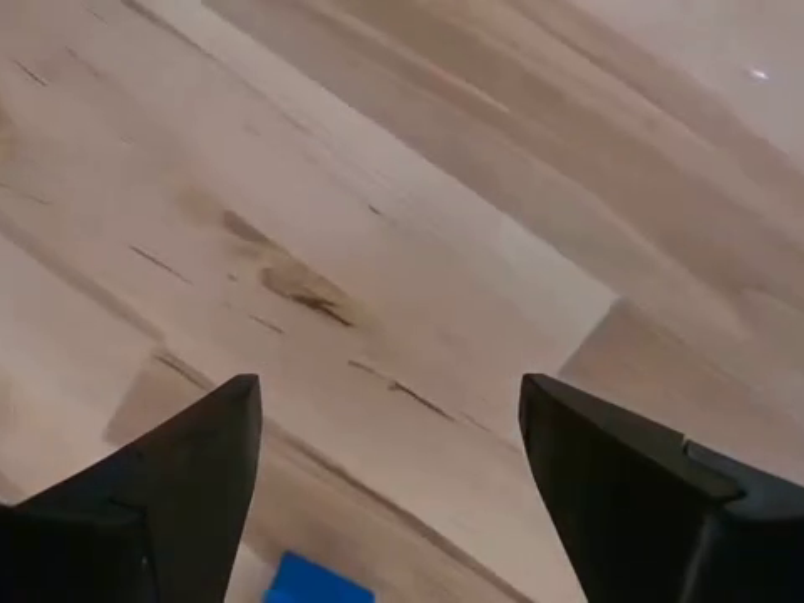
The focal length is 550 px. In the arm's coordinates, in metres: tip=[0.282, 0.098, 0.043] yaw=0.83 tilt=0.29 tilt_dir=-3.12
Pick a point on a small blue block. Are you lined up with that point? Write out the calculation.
Small blue block: at (295, 577)
Going straight down, the gripper lands at: (418, 338)
Offset right in the image ≈ -0.037 m
Offset up in the image ≈ -0.080 m
Image right, in the arm's axes = (cos(yaw), sin(yaw)) = (cos(0.83), sin(0.83)) = (0.675, 0.738)
Image up, in the arm's axes = (-sin(yaw), cos(yaw)) = (-0.738, 0.675)
Move = offset right × image right + offset up × image up = -0.037 × (0.675, 0.738) + (-0.080) × (-0.738, 0.675) = (0.034, -0.081) m
Goal = tip + move = (0.282, 0.098) + (0.034, -0.081) = (0.316, 0.017) m
Length of the move = √(0.034² + (-0.081)²) = 0.088 m
Lined up (within 0.02 m)? 0.088 ≥ 0.02, so no
